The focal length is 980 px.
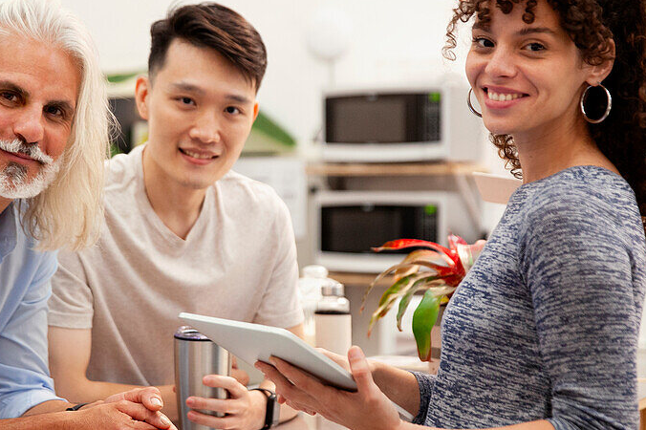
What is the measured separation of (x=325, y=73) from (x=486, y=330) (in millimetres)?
3676

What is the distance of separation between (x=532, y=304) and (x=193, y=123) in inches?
39.1

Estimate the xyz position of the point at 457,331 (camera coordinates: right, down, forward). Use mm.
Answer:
(149, 130, 1112)

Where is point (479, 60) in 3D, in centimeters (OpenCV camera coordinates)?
(18, -18, 116)

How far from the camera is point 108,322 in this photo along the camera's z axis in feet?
6.09

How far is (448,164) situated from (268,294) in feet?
7.12

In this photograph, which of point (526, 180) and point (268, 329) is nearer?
point (268, 329)

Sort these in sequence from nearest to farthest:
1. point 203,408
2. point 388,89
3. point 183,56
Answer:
point 203,408 → point 183,56 → point 388,89

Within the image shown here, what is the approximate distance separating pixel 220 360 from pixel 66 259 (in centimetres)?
50

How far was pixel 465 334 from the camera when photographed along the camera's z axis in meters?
1.10

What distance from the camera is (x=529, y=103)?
1.10m

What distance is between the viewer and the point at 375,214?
4.14 meters

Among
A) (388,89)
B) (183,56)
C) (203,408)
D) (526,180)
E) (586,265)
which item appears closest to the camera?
(586,265)

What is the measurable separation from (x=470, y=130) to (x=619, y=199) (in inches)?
119

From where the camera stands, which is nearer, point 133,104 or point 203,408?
point 203,408

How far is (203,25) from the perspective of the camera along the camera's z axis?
1.86 metres

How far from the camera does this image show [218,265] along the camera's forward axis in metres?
1.94

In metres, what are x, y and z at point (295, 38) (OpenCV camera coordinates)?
(-0.13, -0.85, 4.72)

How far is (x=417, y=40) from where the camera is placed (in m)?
4.48

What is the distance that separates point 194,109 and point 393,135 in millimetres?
2246

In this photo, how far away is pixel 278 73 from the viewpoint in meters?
4.71

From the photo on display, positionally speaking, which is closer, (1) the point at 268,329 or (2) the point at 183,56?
(1) the point at 268,329

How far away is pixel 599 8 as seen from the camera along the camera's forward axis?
3.58ft
